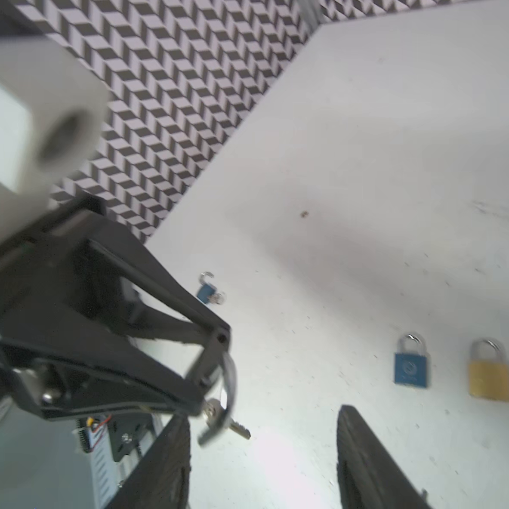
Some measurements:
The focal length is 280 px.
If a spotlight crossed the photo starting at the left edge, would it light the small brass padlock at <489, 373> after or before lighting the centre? After.
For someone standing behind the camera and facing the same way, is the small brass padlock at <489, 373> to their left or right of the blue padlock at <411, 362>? Right.
